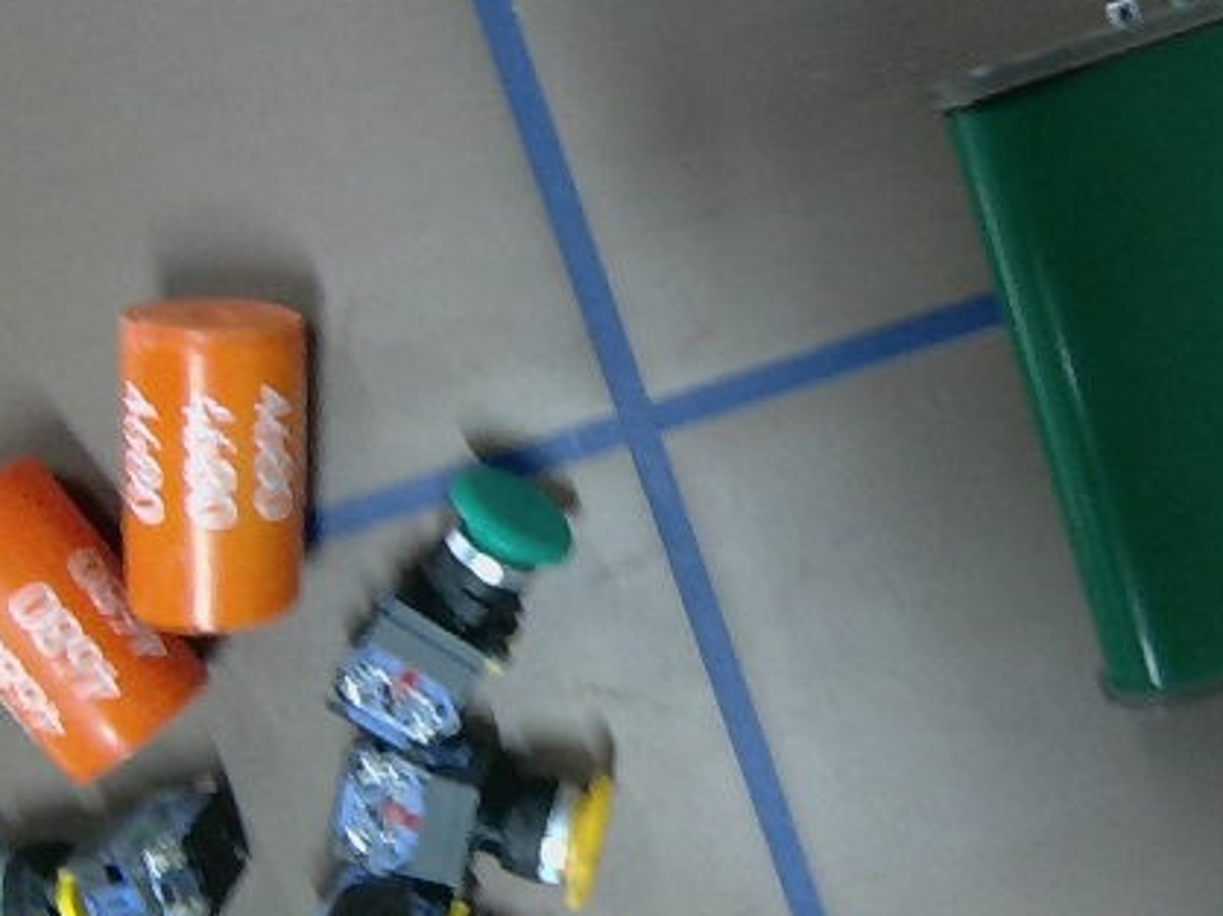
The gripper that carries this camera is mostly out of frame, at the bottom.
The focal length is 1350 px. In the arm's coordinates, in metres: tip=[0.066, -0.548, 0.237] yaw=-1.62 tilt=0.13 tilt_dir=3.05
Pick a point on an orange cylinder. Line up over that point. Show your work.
Orange cylinder: at (10, 569)
Where the gripper would land: (777, 412)
Offset right in the picture ≈ -0.202 m
Offset up in the picture ≈ -0.029 m
Picture right, in the arm's axes = (cos(yaw), sin(yaw)) = (cos(-1.62), sin(-1.62)) = (-0.049, -0.999)
Picture up, in the arm's axes = (-sin(yaw), cos(yaw)) = (0.999, -0.049)
Move = offset right * picture right + offset up * picture up = -0.202 * (-0.049, -0.999) + (-0.029) * (0.999, -0.049) = (-0.019, 0.203) m
Target = tip + move = (0.066, -0.548) + (-0.019, 0.203) = (0.047, -0.345) m
Length of the move = sqrt((-0.019)^2 + 0.203^2) = 0.204 m
Lined up already (within 0.02 m)? 0.204 >= 0.02, so no
